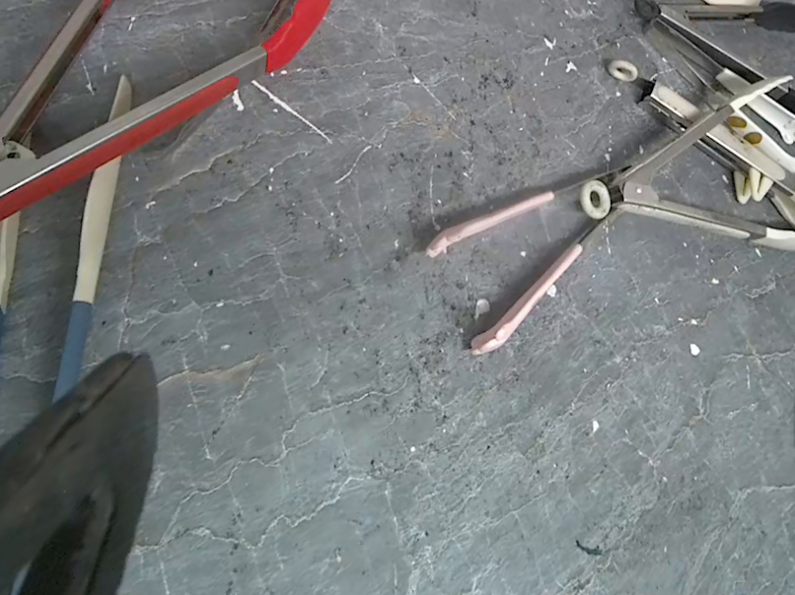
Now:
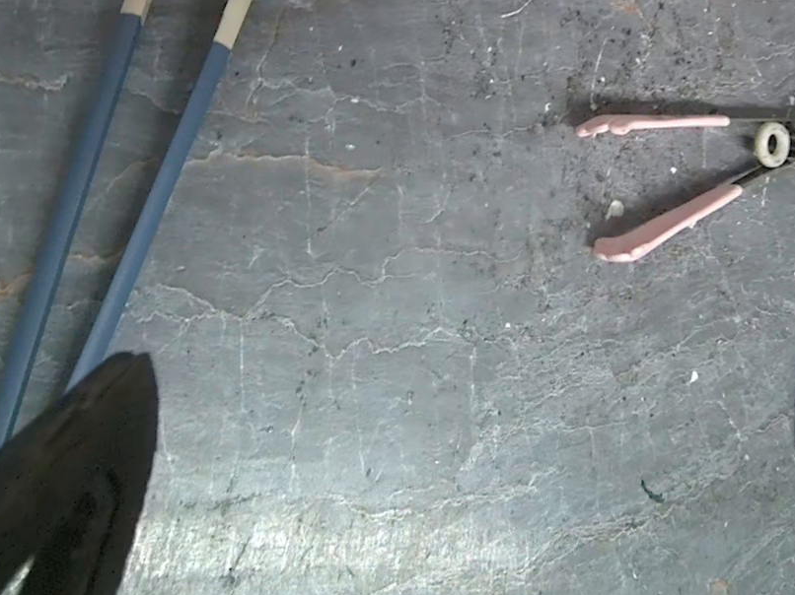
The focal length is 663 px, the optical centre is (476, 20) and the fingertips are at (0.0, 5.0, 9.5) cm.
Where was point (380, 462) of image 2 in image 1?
out of view
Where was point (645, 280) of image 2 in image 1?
[526, 358]
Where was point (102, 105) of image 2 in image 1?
out of view
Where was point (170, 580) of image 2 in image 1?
out of view
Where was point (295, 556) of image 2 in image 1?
out of view
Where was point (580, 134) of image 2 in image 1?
[431, 255]
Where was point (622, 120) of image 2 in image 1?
[458, 229]
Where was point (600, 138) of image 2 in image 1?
[450, 251]
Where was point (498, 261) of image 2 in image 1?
[388, 394]
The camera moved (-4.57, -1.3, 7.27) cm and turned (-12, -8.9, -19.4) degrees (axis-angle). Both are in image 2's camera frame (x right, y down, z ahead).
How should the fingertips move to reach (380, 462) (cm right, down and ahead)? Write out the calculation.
Same point in image 1: out of view, so can't triangulate
Depth by eye: about 26.5 cm
Right of the camera: about -3.9 cm
Down from the camera: about 16.6 cm
From the fingertips = (right, down, depth) - fingertips = (-3.9, 16.6, 26.5) - (0.0, 5.0, 9.5) = (-3.9, 11.6, 17.0) cm
Between the fingers? no
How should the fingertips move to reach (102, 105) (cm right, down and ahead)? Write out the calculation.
Same point in image 1: out of view, so can't triangulate
Depth by eye: about 23.9 cm
Right of the camera: about -13.5 cm
Down from the camera: about 2.9 cm
From the fingertips = (right, down, depth) - fingertips = (-13.5, 2.9, 23.9) - (0.0, 5.0, 9.5) = (-13.5, -2.1, 14.4) cm
Between the fingers? no
